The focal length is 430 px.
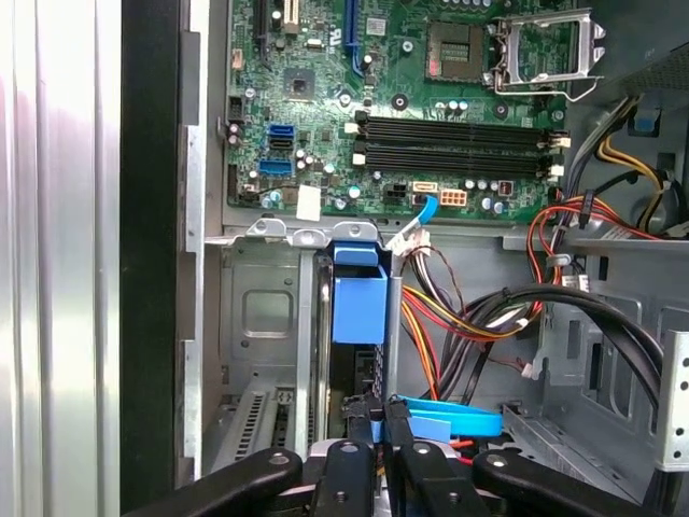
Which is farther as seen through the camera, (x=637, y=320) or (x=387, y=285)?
(x=637, y=320)

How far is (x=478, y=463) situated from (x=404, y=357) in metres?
0.221

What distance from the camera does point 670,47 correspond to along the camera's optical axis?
0.767 feet

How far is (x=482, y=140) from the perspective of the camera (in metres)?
0.305

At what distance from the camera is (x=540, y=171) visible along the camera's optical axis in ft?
1.008

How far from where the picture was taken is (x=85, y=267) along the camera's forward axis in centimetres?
30.9

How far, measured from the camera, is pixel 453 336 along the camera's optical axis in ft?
0.930

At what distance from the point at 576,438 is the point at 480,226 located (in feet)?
0.534

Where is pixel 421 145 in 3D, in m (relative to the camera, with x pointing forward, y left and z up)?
(0.303, -0.055, 0.084)

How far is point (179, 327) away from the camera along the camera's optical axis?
5.92 inches

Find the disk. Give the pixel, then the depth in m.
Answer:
(360, 307), 0.168 m

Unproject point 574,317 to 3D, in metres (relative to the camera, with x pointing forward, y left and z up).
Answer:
(0.280, -0.152, -0.035)

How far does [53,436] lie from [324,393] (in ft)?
0.861

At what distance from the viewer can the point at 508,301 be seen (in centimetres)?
27.5

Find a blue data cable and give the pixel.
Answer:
[452,416]

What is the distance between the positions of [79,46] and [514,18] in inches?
12.15

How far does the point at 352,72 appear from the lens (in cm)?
29.8

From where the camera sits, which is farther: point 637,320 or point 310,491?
point 637,320

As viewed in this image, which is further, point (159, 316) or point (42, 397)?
point (42, 397)
